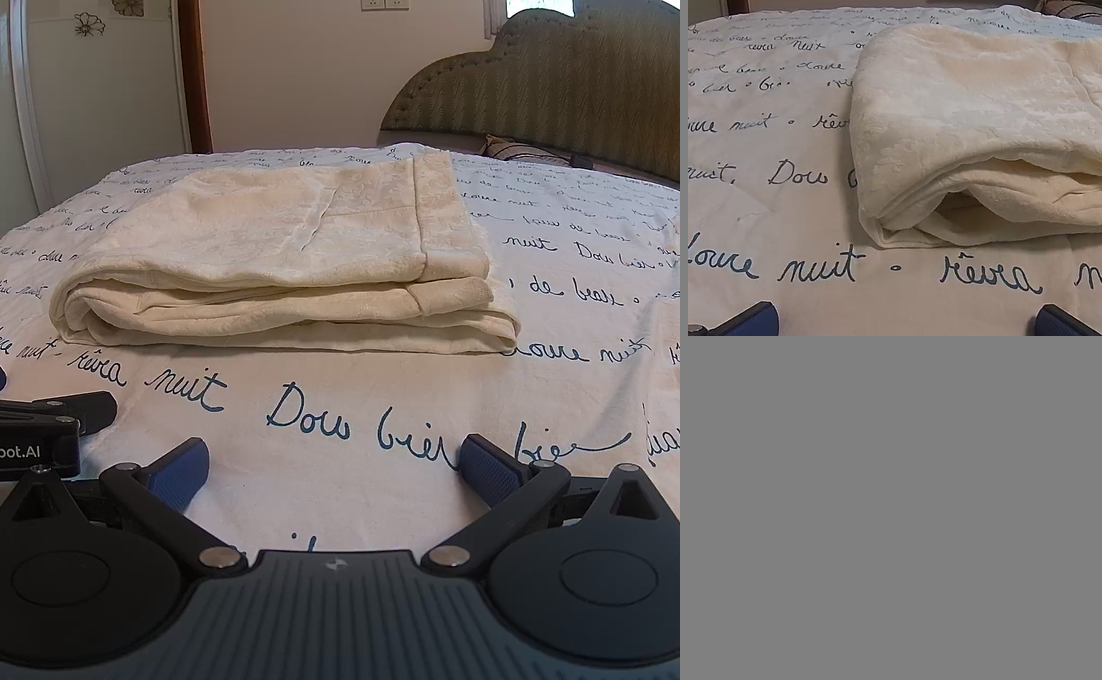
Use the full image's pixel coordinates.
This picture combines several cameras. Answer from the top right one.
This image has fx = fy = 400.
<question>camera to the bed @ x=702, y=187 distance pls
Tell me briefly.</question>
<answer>The bed @ x=702, y=187 appears at a camera distance of 207 millimetres.</answer>
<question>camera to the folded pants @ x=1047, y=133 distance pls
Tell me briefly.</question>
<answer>The folded pants @ x=1047, y=133 appears at a camera distance of 151 millimetres.</answer>
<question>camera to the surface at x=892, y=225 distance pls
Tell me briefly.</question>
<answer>The surface at x=892, y=225 appears at a camera distance of 165 millimetres.</answer>
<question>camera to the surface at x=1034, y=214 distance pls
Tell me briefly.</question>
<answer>The surface at x=1034, y=214 appears at a camera distance of 152 millimetres.</answer>
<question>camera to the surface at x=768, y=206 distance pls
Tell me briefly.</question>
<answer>The surface at x=768, y=206 appears at a camera distance of 194 millimetres.</answer>
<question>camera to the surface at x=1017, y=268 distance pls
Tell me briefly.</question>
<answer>The surface at x=1017, y=268 appears at a camera distance of 156 millimetres.</answer>
